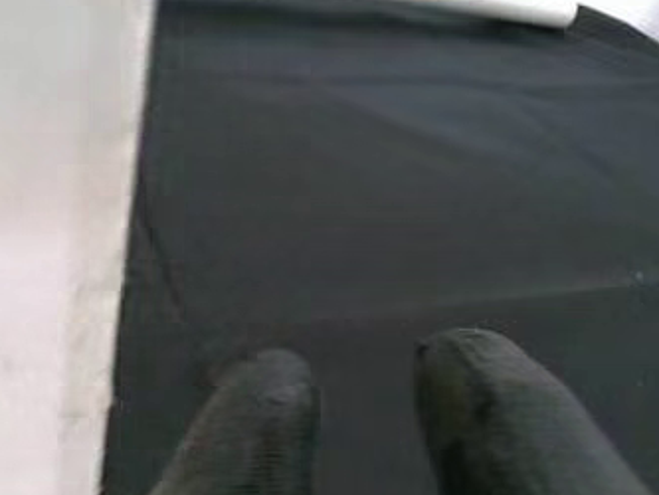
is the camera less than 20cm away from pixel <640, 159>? No.
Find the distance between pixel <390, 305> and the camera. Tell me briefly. About 32.9cm.
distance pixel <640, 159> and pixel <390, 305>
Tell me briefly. 28.6cm
